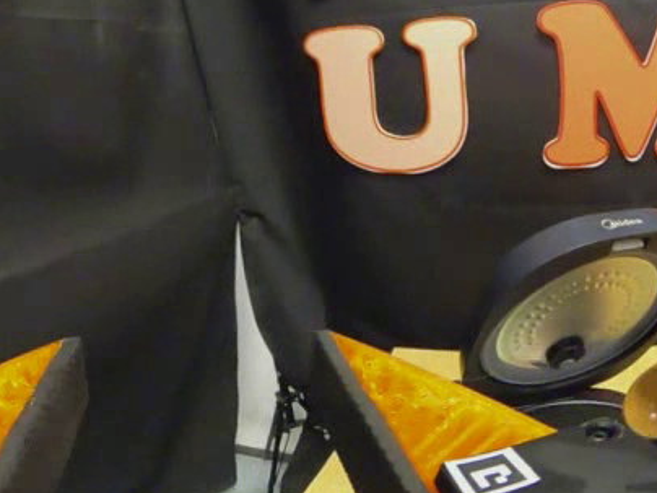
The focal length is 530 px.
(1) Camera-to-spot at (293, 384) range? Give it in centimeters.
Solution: Roughly 131.7 centimetres.
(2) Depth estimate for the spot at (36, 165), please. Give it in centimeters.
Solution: Roughly 59.1 centimetres.
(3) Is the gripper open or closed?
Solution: The gripper is open.
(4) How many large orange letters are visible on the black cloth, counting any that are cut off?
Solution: Two letters
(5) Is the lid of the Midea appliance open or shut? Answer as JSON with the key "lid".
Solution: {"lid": "open"}
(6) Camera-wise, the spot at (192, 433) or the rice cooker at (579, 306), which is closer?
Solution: The rice cooker at (579, 306).
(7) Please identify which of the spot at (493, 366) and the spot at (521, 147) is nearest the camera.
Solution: The spot at (493, 366).
